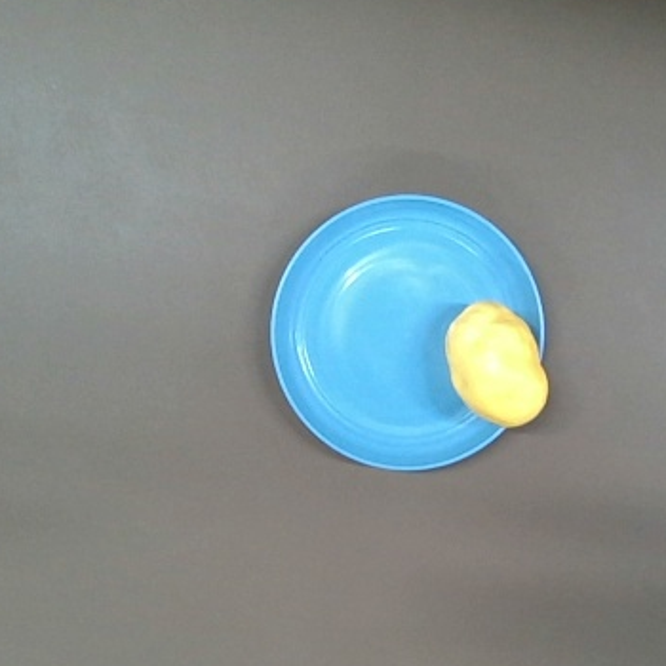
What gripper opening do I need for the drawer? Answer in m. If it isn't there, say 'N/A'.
N/A
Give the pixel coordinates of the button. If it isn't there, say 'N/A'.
N/A
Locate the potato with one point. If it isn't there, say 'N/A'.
(499, 366)
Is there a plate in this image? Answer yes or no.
yes
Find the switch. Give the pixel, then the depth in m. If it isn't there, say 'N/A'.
N/A
